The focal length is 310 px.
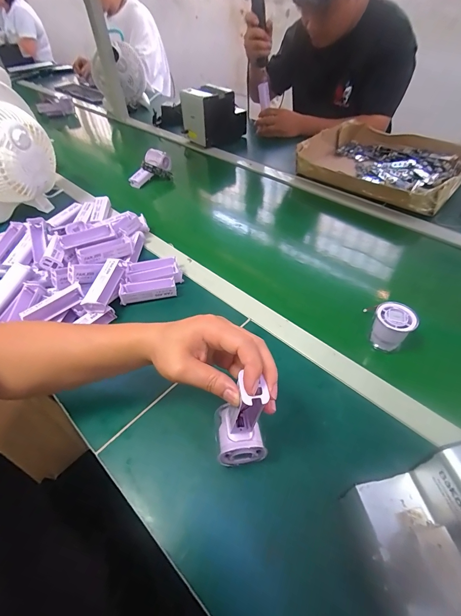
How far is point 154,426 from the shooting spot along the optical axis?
1.370 ft

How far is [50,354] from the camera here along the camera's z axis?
35.7 cm

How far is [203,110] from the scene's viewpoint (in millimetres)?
965

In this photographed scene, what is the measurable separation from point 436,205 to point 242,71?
2287 millimetres

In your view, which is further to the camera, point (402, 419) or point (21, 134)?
point (21, 134)

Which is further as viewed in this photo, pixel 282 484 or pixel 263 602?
pixel 282 484

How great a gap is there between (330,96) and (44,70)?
6.106 ft

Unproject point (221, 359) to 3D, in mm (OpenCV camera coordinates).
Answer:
(-10, 57, 342)

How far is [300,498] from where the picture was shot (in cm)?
36.0

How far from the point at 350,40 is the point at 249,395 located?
1.233 m

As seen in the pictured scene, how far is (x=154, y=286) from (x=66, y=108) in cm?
134.0

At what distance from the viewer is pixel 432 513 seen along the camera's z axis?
26.7 centimetres

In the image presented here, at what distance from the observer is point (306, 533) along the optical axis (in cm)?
34.1

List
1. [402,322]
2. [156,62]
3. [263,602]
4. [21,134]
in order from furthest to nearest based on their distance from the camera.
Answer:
[156,62]
[21,134]
[402,322]
[263,602]

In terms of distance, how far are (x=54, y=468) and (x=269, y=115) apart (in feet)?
3.768

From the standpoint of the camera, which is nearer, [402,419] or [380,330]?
[402,419]

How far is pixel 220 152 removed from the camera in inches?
39.07

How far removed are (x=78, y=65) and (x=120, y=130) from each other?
676mm

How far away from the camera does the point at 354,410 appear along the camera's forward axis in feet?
1.377

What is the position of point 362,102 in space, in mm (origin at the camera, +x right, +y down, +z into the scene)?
(456, -708, 1064)

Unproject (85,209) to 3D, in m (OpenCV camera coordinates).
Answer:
(-0.354, -0.238, 0.750)

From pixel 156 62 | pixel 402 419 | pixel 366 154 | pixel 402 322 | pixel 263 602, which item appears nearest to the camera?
pixel 263 602

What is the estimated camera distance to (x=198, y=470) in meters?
0.386
